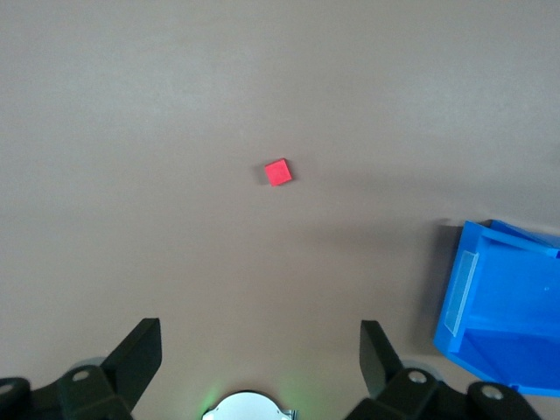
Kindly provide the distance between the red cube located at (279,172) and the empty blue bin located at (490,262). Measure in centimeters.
That's roughly 40.3 cm.
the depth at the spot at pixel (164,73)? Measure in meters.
Depth: 0.539 m.
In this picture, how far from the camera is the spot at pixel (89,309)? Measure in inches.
It's about 25.3 in away.
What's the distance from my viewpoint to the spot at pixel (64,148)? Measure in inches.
Around 22.3 in.
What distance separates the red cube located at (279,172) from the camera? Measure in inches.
The depth is 22.5 in.
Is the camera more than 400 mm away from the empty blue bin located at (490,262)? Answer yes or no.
Yes
